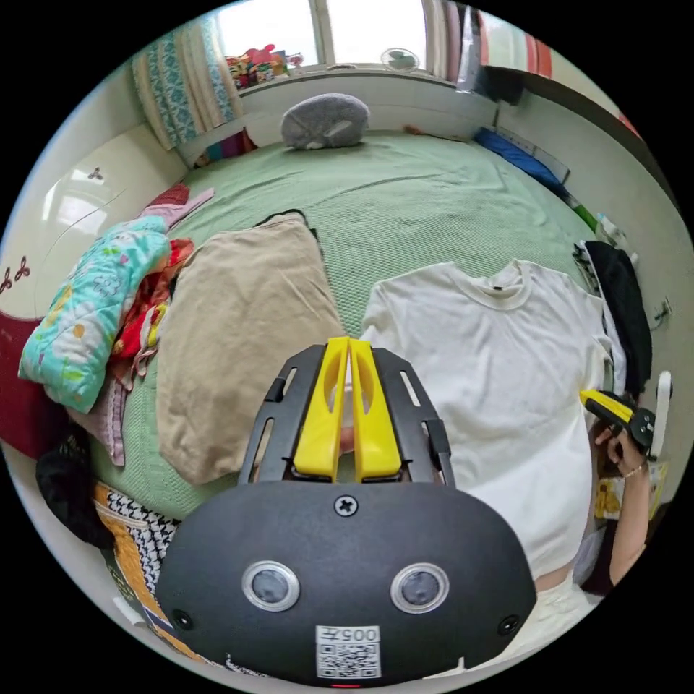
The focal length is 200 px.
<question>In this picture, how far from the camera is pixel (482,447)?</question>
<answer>About 9.4 in</answer>
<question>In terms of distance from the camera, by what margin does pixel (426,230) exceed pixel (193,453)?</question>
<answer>About 7.9 in</answer>
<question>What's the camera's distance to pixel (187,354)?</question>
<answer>About 8.3 in</answer>
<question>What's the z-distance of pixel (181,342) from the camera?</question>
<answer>About 8.5 in</answer>
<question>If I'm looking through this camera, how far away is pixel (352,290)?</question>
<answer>About 13.2 in</answer>
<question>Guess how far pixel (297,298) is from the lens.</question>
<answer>About 10.3 in</answer>
